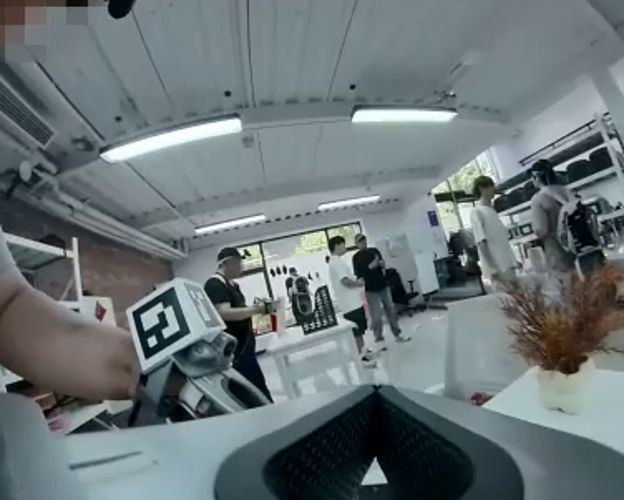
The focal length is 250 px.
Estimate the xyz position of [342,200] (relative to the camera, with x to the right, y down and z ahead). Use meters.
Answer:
(0.543, -0.920, 4.576)

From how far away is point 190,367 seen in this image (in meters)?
0.218

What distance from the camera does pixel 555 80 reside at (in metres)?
1.793

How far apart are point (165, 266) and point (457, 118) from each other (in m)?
5.746

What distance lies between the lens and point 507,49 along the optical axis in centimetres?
162.0

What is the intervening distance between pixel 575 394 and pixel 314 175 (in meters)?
4.173

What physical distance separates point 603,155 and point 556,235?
1196mm

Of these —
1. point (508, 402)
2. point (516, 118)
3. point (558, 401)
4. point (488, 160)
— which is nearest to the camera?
point (558, 401)

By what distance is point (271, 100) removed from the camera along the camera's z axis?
7.545 ft

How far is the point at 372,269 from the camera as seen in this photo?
3.325 m

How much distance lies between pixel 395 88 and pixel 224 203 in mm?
3043

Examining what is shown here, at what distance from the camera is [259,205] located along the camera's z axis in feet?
15.312

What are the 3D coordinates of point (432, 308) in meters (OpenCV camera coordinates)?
(2.488, 1.233, 4.757)

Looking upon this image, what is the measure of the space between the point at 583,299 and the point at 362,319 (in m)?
2.939

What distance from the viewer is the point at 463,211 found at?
457.8 centimetres

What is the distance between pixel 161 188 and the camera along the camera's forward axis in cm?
341.1

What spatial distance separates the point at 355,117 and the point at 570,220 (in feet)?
6.638

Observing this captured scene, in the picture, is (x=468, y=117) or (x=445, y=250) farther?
(x=445, y=250)

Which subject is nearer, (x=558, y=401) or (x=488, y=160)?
(x=558, y=401)

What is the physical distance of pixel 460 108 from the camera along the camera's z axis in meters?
2.623

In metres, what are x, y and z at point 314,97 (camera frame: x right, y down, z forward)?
(-0.034, -1.517, 2.348)

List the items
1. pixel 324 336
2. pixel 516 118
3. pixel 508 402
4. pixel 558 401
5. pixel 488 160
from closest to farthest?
pixel 558 401
pixel 508 402
pixel 324 336
pixel 516 118
pixel 488 160

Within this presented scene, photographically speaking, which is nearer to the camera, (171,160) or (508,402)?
(508,402)
